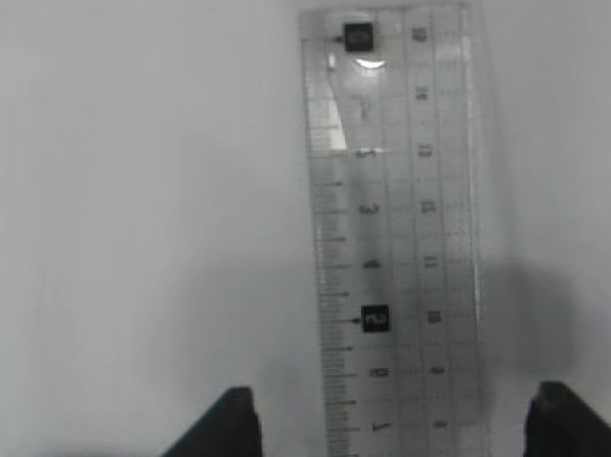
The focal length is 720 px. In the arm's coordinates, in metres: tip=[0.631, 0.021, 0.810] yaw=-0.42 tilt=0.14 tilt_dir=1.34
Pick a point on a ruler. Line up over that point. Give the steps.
Ruler: pixel (385, 70)
Where the gripper would land: (390, 379)
Error right in the image ≈ -0.001 m
Error up in the image ≈ 0.054 m
Image right, in the arm's axes = (cos(yaw), sin(yaw)) = (cos(-0.42), sin(-0.42)) = (0.913, -0.408)
Image up, in the arm's axes = (-sin(yaw), cos(yaw)) = (0.408, 0.913)
Move = error right × image right + error up × image up = -0.001 × (0.913, -0.408) + 0.054 × (0.408, 0.913) = (0.021, 0.050) m
Goal = tip + move = (0.631, 0.021) + (0.021, 0.050) = (0.652, 0.071) m
Length of the move = √(0.021² + 0.050²) = 0.054 m
Lined up before the move (within 0.02 m)? 0.054 ≥ 0.02, so no
